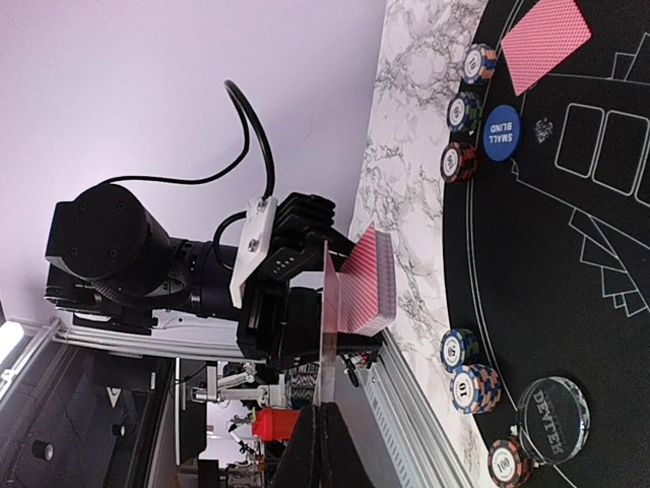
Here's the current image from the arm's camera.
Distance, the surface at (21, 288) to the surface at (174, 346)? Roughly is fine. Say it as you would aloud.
eighteen inches
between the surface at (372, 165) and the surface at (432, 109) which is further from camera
the surface at (372, 165)
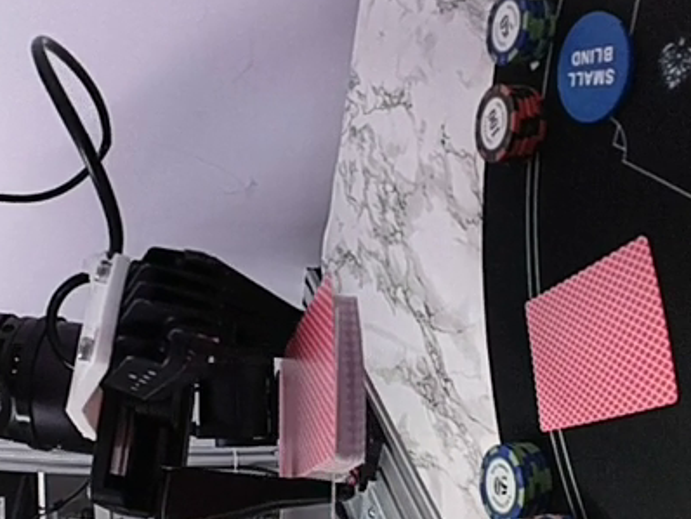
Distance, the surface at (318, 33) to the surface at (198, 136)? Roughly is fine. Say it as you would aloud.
seven inches
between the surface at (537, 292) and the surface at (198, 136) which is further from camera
the surface at (198, 136)
